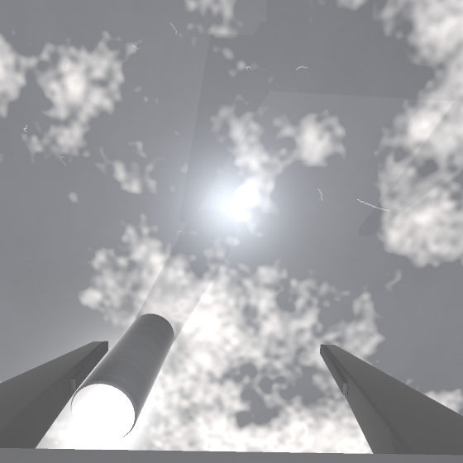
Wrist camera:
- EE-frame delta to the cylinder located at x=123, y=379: 3.2 centimeters left, 0.8 centimeters down and 0.8 centimeters back
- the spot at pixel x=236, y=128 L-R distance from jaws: 0.9 centimeters right
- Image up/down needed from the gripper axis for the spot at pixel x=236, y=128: up
